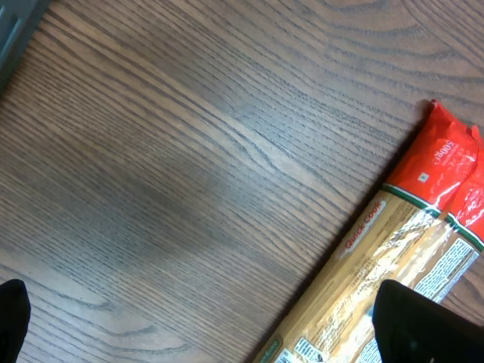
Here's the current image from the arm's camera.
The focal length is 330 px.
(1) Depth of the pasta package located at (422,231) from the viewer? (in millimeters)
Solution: Close to 219 mm.
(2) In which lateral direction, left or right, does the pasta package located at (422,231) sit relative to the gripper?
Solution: Confirmed: right.
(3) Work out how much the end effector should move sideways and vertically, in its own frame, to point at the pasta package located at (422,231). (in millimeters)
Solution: Shift 153 mm to the right and 54 mm down.
